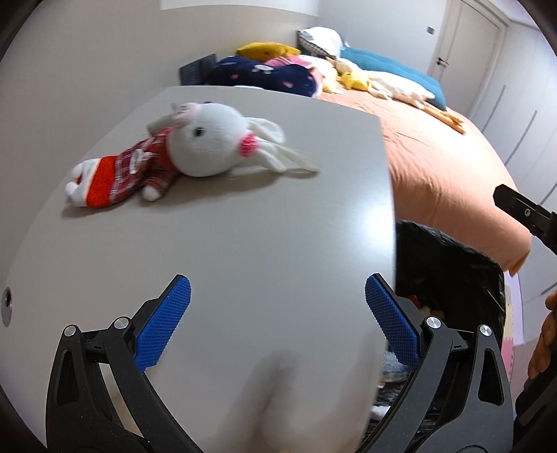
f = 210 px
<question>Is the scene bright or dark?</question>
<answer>Bright</answer>
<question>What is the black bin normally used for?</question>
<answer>It is normally used for holding things such as rubbish or stored items.</answer>
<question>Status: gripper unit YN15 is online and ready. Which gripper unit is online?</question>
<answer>Gripper unit YN15 is online.</answer>
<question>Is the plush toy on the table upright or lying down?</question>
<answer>The plush toy is lying down on the table.</answer>
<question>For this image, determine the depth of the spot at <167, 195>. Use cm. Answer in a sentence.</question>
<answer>It's 21.9 centimetres away.</answer>
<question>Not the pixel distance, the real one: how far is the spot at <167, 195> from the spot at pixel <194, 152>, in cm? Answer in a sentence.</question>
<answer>It's about 6.2 centimetres.</answer>
